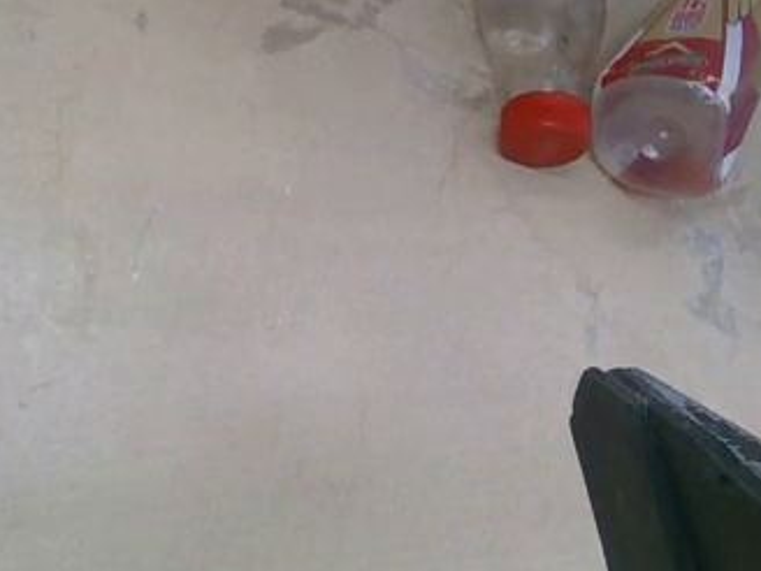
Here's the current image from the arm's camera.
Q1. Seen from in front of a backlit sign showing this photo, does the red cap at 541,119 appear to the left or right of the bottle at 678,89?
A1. left

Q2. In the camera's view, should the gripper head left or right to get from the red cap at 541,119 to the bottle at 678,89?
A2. right

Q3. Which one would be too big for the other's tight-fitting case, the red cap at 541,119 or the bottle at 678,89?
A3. the bottle

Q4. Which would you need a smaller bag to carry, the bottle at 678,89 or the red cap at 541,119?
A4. the red cap

